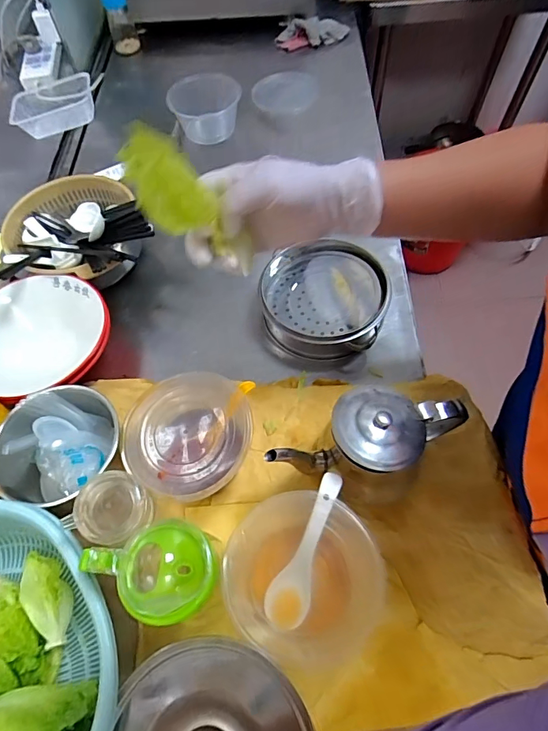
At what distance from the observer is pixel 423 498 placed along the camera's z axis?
0.507m

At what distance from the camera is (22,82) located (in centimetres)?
109.3

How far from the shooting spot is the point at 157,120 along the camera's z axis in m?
1.228

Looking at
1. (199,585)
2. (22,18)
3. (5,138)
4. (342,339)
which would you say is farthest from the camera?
(22,18)

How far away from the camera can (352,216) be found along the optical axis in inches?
14.61

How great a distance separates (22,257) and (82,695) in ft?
1.882

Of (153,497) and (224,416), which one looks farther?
(224,416)

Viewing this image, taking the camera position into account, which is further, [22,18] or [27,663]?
[22,18]

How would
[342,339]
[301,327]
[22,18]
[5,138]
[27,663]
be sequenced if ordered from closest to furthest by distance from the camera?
[27,663] → [342,339] → [301,327] → [5,138] → [22,18]

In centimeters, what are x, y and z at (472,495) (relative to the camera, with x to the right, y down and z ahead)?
(23.3, 15.2, 50.5)

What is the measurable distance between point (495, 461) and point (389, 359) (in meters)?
0.193

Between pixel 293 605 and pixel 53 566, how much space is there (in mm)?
256

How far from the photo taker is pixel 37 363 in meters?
0.657

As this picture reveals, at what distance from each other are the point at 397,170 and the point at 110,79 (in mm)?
1071

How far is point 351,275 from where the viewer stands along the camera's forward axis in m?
0.663

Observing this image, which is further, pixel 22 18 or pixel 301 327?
pixel 22 18

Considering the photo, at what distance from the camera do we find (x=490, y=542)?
480 mm

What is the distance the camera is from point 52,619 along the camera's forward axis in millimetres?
427

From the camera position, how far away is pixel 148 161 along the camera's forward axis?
0.993ft

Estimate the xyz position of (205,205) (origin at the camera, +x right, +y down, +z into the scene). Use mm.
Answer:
(-53, -122, 327)

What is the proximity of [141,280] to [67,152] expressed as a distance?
0.471m

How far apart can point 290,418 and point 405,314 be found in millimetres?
259

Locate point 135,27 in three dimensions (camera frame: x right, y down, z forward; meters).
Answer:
(-0.392, -0.955, 1.214)
